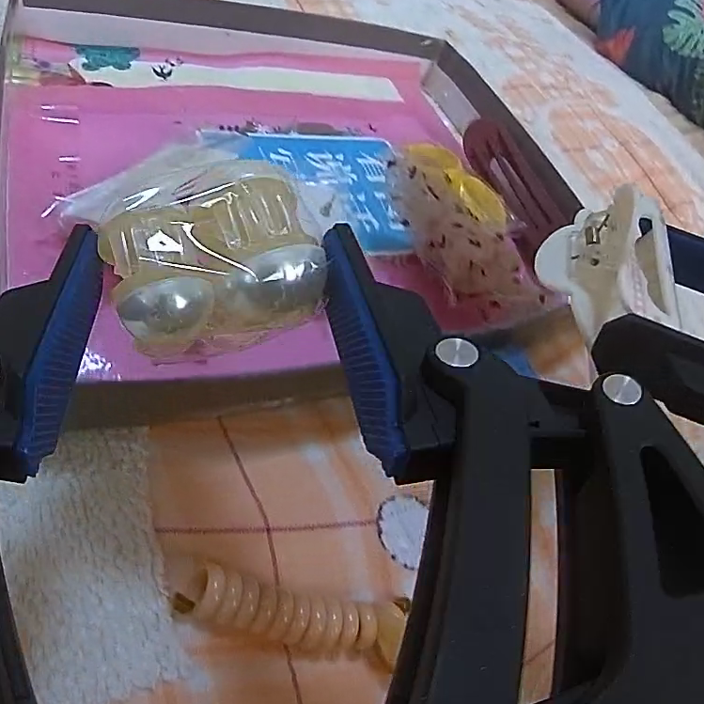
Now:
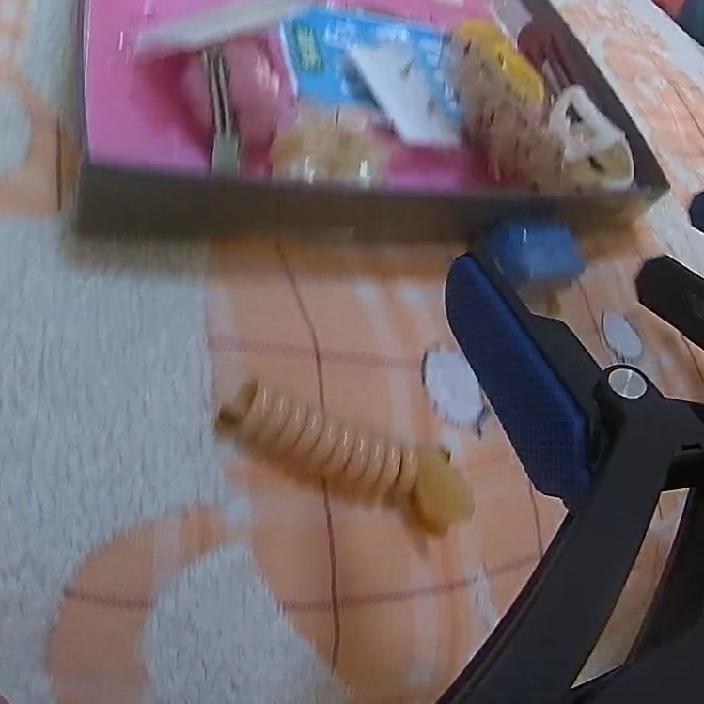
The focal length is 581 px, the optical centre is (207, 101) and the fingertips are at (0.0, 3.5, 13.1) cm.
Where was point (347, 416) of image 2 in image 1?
[303, 586]
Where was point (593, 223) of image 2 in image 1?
[553, 329]
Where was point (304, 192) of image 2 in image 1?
[238, 378]
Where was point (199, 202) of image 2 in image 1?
[133, 397]
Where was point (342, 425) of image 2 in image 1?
[299, 596]
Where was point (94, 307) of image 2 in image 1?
[37, 510]
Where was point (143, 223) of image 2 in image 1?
[78, 418]
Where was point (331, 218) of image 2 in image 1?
[270, 394]
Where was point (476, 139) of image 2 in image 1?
[427, 264]
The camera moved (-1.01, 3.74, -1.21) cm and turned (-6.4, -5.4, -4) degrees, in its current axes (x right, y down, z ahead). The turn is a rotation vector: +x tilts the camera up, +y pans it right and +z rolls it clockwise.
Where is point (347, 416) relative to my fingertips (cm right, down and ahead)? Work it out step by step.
Match in image 1: (303, 586)
Lens distortion: too large to triangulate
Depth ≈ 15.3 cm
Right of the camera ≈ 4.2 cm
Down from the camera ≈ 9.5 cm
Offset = (right, down, depth) - fingertips = (4.2, 9.5, 15.3) - (0.0, 3.5, 13.1) = (4.2, 6.0, 2.2) cm
Between the fingers? no
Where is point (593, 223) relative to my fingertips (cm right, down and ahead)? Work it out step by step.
Match in image 1: (553, 329)
Lens distortion: too large to triangulate
Depth ≈ 23.3 cm
Right of the camera ≈ 18.8 cm
Down from the camera ≈ 5.9 cm
Offset = (right, down, depth) - fingertips = (18.8, 5.9, 23.3) - (0.0, 3.5, 13.1) = (18.8, 2.4, 10.2) cm
Between the fingers? no
